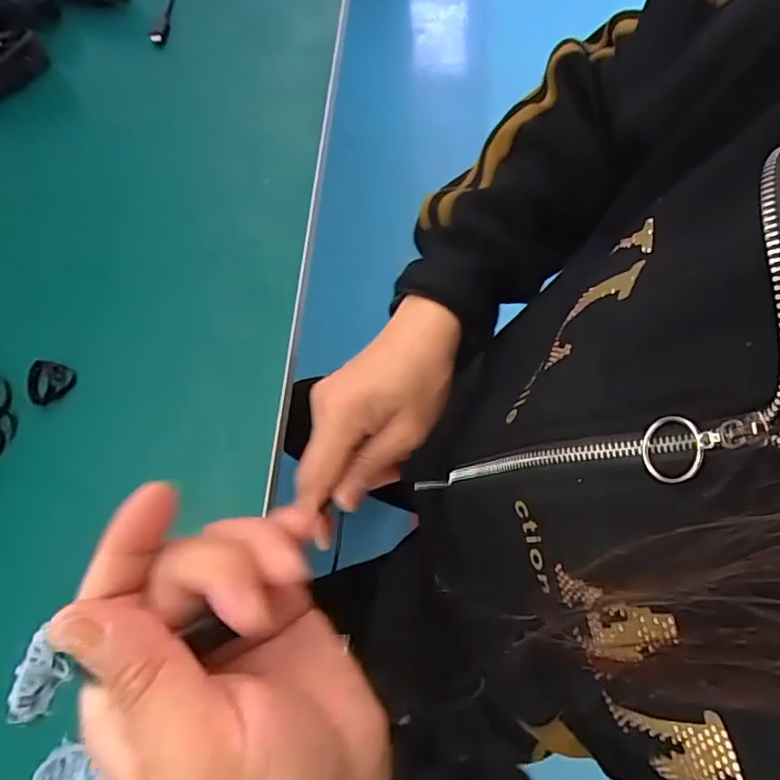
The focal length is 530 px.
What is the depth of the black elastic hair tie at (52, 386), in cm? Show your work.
Opposite edges: (26, 383), (76, 383)
Physical span: about 3.3 cm
Span in the image = 76 - 26 = 50 px
Distance from the camera = focal length * physical span / span in the image = 530 * 3.3 / 50 = 35.0 cm
